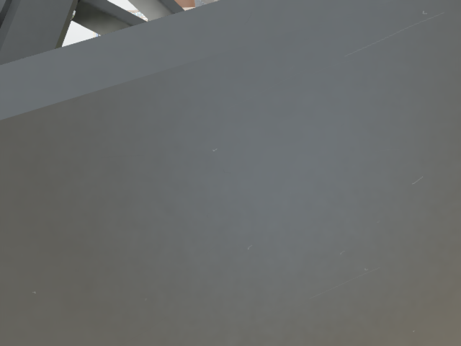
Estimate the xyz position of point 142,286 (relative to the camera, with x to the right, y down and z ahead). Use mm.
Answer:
(-36, 46, 491)

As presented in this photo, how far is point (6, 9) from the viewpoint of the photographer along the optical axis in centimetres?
51.8

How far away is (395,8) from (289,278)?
0.593 feet

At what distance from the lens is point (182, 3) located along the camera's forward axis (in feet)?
3.333

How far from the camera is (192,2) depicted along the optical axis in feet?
3.365

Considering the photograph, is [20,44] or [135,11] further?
[135,11]

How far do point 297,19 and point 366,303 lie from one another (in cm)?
24.9

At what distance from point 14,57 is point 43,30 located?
2.2 cm

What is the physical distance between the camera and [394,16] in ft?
1.301

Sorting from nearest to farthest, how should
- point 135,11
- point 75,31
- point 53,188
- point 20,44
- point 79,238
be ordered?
point 53,188
point 79,238
point 20,44
point 135,11
point 75,31

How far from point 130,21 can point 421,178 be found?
0.546ft

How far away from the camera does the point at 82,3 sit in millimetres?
568

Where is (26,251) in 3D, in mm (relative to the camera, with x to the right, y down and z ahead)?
(-74, 28, 433)

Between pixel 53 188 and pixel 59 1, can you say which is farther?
pixel 59 1

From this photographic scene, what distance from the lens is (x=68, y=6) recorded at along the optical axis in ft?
1.756

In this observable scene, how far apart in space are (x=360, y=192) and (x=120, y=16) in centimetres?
15.7

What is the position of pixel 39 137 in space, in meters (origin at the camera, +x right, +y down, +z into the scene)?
(-0.060, -0.011, 0.378)

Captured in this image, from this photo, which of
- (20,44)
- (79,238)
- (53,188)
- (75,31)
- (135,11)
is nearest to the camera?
(53,188)

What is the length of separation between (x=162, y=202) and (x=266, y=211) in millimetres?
54

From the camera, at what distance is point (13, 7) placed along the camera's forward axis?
0.519 metres

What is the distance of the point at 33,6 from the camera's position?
1.720ft

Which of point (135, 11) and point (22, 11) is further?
point (135, 11)

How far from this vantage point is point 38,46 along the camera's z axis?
0.518 m
